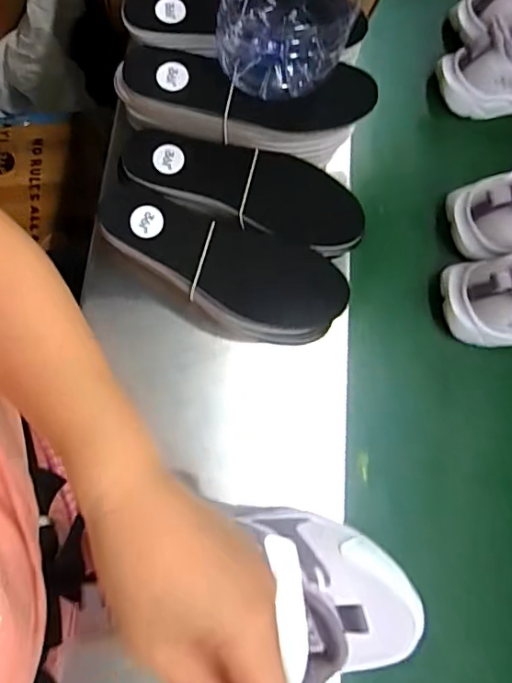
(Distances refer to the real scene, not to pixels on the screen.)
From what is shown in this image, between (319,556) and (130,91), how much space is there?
0.381 metres

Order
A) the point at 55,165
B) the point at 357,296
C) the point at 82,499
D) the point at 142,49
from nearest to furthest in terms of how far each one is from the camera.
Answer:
1. the point at 82,499
2. the point at 142,49
3. the point at 357,296
4. the point at 55,165

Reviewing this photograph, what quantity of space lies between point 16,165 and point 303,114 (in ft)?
1.288

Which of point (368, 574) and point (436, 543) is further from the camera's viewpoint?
point (436, 543)

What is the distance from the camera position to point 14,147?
0.597m

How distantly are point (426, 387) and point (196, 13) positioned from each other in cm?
39.7

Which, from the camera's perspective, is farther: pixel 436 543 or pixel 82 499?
pixel 436 543

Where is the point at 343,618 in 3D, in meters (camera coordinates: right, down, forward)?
(0.043, 0.148, 0.352)

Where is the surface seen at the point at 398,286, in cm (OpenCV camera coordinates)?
(13.1, -6.2, 53.4)

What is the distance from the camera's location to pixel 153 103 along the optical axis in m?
0.400

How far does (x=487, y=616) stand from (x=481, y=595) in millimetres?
13

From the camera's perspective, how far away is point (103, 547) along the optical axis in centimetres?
22.7

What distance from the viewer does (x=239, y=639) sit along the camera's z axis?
224 mm

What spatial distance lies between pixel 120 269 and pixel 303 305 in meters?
0.160

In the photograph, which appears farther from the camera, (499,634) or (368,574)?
(499,634)

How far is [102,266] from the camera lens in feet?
1.456

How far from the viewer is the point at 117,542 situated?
8.90 inches

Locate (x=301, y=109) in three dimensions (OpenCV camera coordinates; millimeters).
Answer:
(36, -192, 407)

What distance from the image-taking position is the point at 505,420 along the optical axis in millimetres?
534

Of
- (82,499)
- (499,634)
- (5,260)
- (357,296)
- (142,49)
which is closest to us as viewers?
(82,499)

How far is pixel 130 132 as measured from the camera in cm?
43.9

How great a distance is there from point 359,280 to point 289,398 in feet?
0.493

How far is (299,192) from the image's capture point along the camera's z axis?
1.457ft
